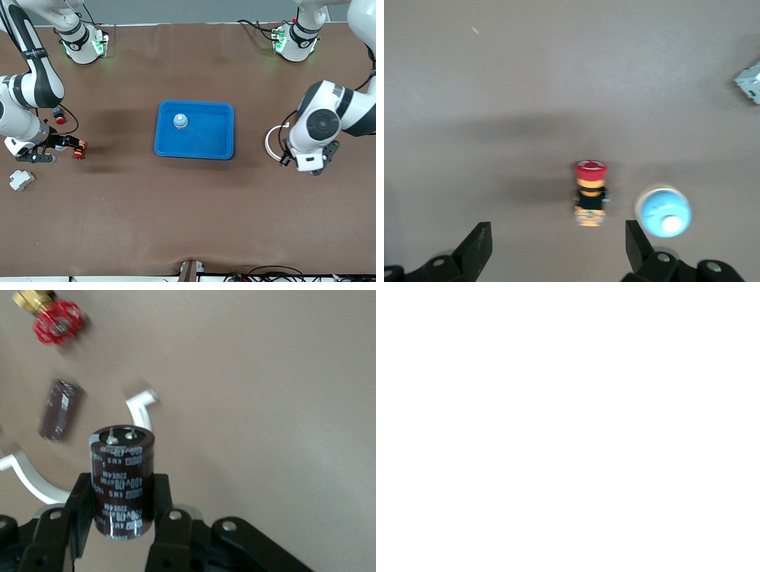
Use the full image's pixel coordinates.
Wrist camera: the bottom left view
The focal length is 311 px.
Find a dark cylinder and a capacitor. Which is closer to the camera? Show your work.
Dark cylinder: pixel (58, 410), depth ≈ 33.1 cm
Capacitor: pixel (121, 482), depth ≈ 13.9 cm
Comparison: 13.9 < 33.1
Answer: capacitor
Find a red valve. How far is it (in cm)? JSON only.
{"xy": [56, 324], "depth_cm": 29.9}
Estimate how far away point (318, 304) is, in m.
0.283
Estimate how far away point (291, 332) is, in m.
0.291
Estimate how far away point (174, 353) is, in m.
0.316
